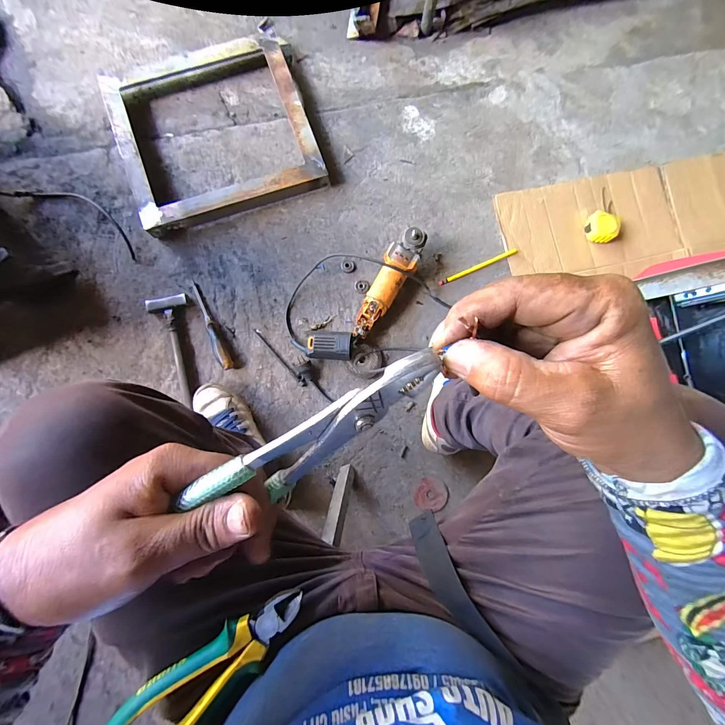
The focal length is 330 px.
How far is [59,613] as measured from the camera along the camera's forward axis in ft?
0.452

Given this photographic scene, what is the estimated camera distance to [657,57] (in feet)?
2.827

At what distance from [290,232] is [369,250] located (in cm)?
18.0

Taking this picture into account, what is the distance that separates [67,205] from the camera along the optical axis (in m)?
0.721

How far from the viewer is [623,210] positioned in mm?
806

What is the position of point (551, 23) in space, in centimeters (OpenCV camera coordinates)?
(48.2, -86.4, 84.9)

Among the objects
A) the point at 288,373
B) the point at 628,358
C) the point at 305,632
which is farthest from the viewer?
the point at 288,373

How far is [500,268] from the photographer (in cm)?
76.6

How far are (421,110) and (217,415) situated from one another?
83.0 cm

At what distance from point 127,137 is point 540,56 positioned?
1000 mm

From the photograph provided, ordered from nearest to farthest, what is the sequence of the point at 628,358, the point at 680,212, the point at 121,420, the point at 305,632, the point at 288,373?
the point at 628,358 → the point at 121,420 → the point at 305,632 → the point at 288,373 → the point at 680,212

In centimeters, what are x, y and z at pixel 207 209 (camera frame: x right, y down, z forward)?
(-32.8, -32.4, 70.6)

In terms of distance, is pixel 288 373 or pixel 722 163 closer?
pixel 288 373

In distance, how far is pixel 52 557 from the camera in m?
0.142

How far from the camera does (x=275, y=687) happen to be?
0.258 metres

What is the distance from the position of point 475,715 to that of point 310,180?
0.822m

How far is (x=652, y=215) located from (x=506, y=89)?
46.9 centimetres

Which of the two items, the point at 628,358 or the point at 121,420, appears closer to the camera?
the point at 628,358

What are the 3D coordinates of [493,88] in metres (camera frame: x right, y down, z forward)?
(0.322, -0.674, 0.820)

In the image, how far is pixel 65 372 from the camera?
68.8 centimetres

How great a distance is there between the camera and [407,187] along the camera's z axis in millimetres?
772

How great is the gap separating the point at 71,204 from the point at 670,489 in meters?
1.039

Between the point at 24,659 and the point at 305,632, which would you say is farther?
the point at 305,632
